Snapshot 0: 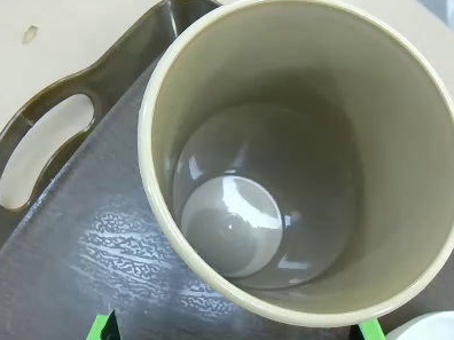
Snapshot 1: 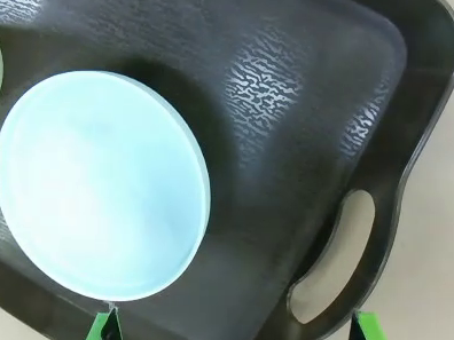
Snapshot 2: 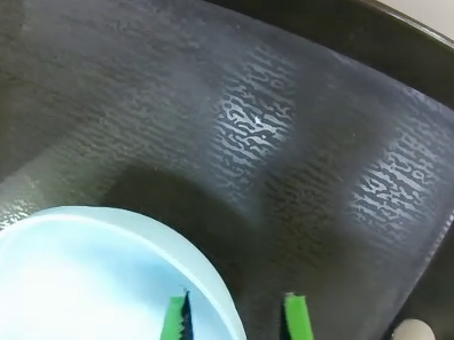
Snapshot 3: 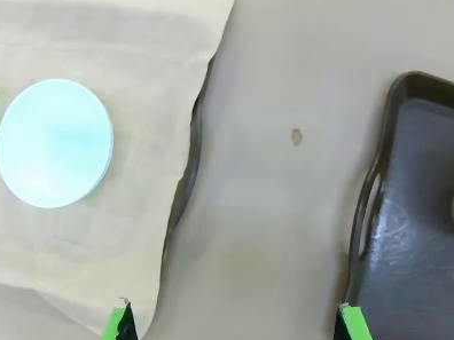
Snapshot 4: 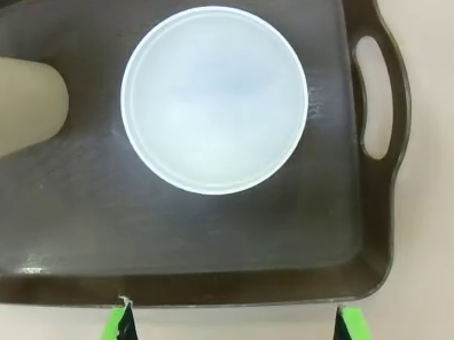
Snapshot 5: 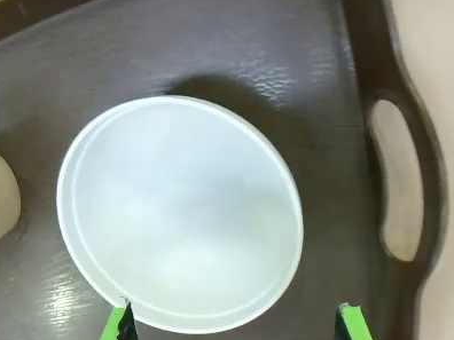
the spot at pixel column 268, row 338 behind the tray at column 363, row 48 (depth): 68 mm.
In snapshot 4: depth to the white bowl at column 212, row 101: 297 mm.
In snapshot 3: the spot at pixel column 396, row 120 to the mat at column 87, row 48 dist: 313 mm.
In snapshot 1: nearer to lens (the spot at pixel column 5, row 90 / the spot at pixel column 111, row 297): The spot at pixel column 111, row 297.
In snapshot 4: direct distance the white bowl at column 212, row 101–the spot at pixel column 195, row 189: 73 mm.
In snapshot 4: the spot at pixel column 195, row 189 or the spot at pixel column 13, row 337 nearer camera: The spot at pixel column 195, row 189.
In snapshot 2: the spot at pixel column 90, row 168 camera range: 178 mm.
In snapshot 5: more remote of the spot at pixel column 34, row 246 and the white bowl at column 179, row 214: The spot at pixel column 34, row 246.
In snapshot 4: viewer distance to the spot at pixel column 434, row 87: 276 mm.
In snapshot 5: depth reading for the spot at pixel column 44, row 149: 244 mm.
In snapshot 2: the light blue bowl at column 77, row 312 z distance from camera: 162 mm.
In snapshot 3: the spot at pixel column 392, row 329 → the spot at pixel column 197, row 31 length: 346 mm.
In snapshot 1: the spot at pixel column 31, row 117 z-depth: 181 mm.
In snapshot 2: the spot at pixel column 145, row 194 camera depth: 176 mm.
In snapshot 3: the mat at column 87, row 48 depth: 397 mm.
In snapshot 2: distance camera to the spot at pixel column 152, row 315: 163 mm.
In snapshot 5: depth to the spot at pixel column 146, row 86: 218 mm.
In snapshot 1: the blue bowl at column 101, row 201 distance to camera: 185 mm.
